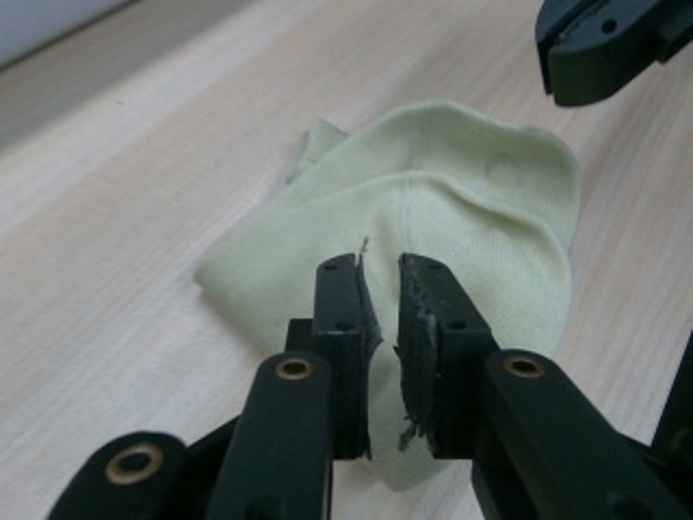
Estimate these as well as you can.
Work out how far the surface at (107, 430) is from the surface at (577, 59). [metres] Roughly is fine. 0.14 m
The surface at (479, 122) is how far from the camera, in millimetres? 150 mm
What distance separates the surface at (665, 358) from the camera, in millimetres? 155 mm
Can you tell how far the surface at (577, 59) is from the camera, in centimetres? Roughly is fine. 10 cm
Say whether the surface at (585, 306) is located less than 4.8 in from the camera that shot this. Nope
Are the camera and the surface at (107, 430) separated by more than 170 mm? Nope
